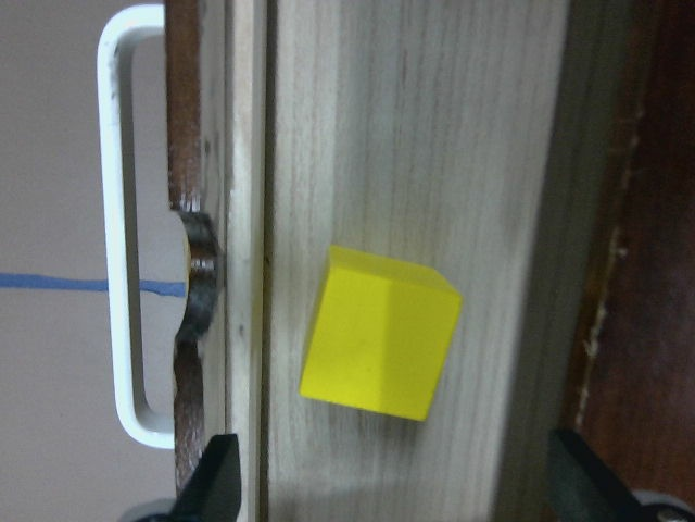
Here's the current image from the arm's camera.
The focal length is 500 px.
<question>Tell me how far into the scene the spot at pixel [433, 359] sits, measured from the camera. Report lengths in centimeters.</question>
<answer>18.2</answer>
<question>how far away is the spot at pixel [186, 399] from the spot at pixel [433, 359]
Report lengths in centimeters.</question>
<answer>8.5</answer>
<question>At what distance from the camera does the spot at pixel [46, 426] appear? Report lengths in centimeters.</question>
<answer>35.9</answer>
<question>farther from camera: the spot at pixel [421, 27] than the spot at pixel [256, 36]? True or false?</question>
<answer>True.</answer>
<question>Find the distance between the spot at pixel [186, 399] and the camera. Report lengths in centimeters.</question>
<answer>15.9</answer>
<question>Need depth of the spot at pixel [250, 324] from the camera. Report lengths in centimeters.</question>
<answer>18.8</answer>
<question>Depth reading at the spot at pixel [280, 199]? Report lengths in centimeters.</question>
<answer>21.3</answer>
